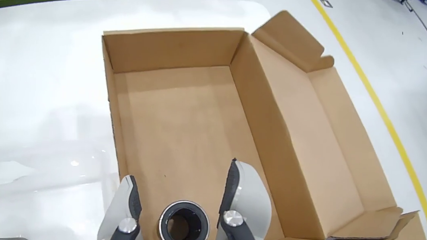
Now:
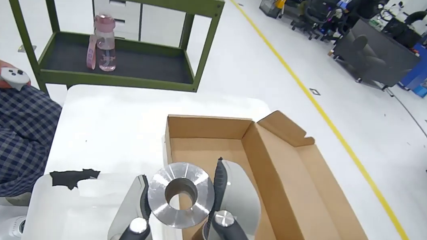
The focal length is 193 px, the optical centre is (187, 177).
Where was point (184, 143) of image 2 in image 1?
[142, 79]
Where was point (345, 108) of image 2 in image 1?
[360, 24]
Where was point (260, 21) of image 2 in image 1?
out of view
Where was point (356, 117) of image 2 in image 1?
[372, 35]
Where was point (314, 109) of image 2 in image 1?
[325, 26]
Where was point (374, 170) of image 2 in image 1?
[388, 99]
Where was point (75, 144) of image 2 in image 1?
out of view
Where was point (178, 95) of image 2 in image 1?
[131, 3]
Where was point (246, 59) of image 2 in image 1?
out of view
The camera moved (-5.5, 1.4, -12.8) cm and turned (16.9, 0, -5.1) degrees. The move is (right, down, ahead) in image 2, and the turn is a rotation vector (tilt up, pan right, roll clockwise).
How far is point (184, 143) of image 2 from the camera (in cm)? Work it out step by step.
Match in image 1: (142, 79)
Lens distortion: small
Without the rotation = (142, 79) rotated by (-16.9, 0, 5.1) degrees = (152, 140)
Parallax in x = 152 - 184 = -32 px
Pixels from centre = 152 - 187 = -35 px
Depth = (focal length * move right - pixels from centre * move ahead) / parallax = (193 * (-5.5) - (-35) * (-12.8)) / (-32) = (-1061.5 - 448) / (-32) = -1509.5 / (-32) = 47.2 cm
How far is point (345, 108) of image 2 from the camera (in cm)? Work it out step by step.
Match in image 1: (360, 24)
Lens distortion: too large to triangulate
Estimated depth ≈ 220.6 cm
